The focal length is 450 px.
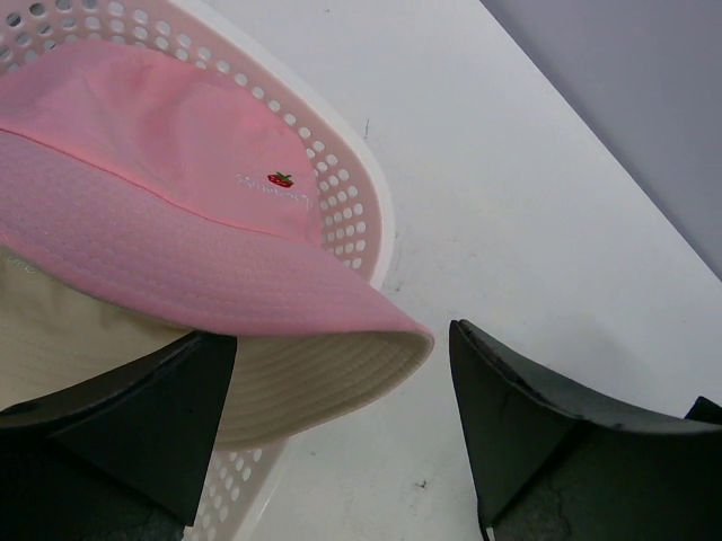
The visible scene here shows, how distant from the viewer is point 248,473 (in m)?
0.248

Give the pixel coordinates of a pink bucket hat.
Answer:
(170, 191)

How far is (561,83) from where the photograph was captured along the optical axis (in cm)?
46.8

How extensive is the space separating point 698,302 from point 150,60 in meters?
0.654

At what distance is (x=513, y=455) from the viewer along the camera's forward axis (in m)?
0.088

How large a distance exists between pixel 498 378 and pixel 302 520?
290 millimetres

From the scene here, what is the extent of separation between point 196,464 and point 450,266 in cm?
31.3

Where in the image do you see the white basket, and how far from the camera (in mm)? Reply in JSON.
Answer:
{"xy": [362, 191], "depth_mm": 273}

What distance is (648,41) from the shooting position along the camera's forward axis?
38.8cm

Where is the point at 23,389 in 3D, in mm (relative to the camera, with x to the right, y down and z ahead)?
(-192, 65, 251)

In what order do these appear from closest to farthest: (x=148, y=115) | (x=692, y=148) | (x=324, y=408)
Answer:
1. (x=324, y=408)
2. (x=148, y=115)
3. (x=692, y=148)

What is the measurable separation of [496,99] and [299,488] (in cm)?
38.9

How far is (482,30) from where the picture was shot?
0.426 meters

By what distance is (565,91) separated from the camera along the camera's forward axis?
0.473 metres

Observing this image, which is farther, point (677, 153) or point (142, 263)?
point (677, 153)

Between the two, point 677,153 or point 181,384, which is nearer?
point 181,384

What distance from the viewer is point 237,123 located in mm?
257

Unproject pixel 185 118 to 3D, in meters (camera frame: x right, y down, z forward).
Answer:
(-0.095, -0.086, 0.242)

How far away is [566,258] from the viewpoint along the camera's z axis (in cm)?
46.1
